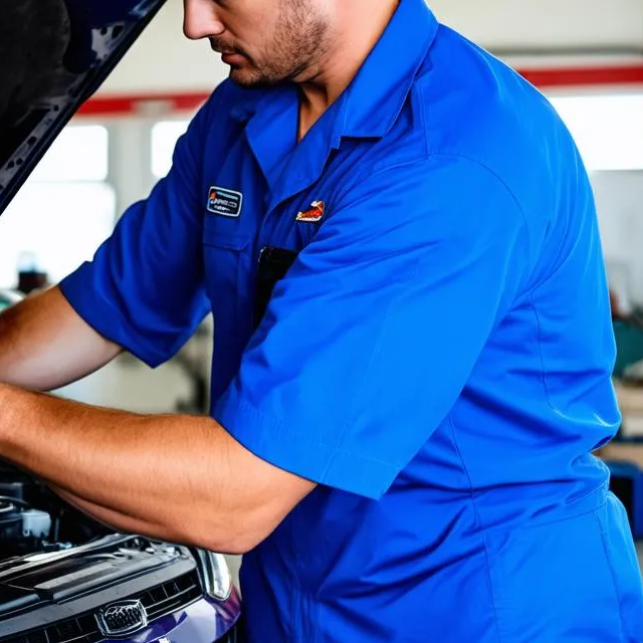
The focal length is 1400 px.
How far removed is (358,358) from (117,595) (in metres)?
0.77

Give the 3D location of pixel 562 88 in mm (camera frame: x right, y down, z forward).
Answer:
(1447, -1399, 8445)

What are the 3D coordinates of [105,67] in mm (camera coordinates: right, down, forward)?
(-338, -398, 2187)

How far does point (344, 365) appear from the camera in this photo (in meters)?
1.30

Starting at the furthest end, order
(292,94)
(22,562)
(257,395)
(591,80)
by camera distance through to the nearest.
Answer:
1. (591,80)
2. (22,562)
3. (292,94)
4. (257,395)

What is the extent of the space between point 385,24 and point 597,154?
7149 millimetres

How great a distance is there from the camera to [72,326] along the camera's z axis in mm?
1873

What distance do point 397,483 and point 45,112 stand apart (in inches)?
41.3

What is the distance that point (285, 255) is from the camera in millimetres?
1490

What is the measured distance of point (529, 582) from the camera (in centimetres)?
146

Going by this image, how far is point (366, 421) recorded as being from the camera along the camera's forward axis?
4.29 ft

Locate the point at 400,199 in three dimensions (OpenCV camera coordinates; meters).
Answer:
(0.07, -0.12, 1.33)

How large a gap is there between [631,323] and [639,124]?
1.36m

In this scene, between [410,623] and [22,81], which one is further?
[22,81]

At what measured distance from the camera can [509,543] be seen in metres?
1.45

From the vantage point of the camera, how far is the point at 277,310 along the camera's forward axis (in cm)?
132

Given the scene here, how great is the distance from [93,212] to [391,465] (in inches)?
337

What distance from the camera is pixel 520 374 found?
146 cm

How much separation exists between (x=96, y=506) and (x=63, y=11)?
1004 mm

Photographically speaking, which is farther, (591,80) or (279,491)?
(591,80)

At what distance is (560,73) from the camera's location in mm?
8452

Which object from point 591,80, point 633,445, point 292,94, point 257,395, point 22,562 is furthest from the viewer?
point 591,80
